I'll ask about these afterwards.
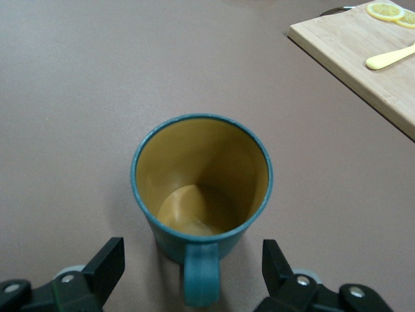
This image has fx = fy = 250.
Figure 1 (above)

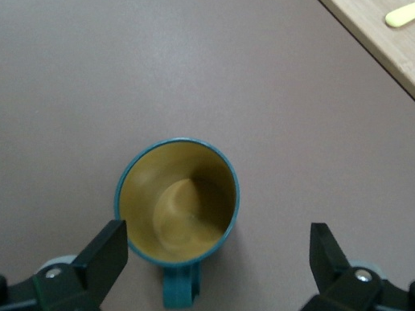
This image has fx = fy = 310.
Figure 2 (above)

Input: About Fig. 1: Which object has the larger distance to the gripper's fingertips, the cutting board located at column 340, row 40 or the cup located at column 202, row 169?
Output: The cutting board
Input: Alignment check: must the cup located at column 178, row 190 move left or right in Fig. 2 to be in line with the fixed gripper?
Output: Right
